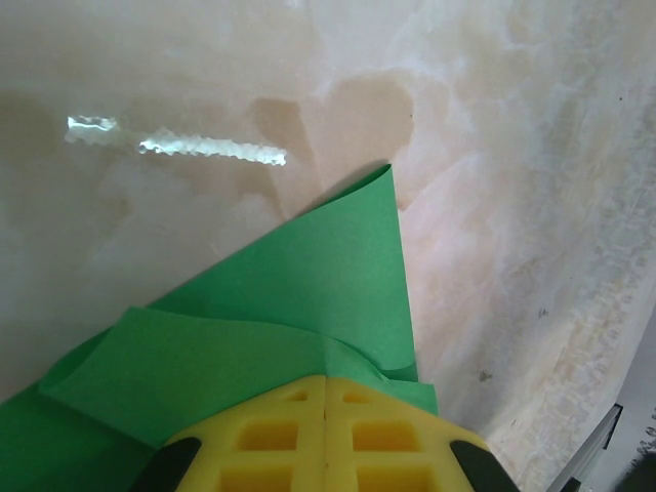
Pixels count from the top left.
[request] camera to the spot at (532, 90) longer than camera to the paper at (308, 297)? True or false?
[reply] true
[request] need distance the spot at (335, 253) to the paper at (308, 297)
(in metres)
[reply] Roughly 0.010 m.
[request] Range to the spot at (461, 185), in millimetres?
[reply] The spot at (461, 185) sits about 108 mm away.
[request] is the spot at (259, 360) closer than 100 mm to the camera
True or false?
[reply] true
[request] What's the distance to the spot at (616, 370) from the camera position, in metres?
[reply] 0.451 m or so.
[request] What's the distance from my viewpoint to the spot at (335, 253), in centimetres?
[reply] It's 8.0 cm away.
